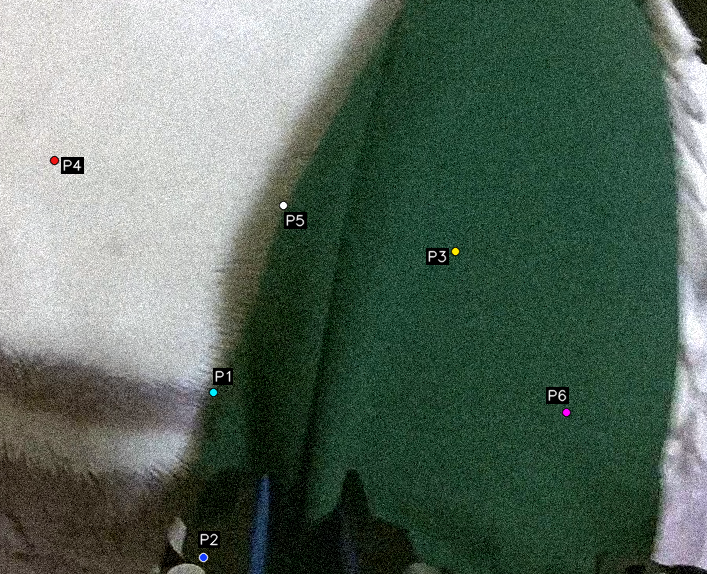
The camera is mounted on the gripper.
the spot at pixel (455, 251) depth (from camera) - 6.6 inches
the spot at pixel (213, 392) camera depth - 6.0 inches
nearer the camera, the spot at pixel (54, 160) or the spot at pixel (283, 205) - the spot at pixel (54, 160)
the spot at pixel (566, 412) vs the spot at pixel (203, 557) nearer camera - the spot at pixel (203, 557)
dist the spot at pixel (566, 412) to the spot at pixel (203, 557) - 6.9 inches
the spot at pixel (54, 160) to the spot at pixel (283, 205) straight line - 3.1 inches
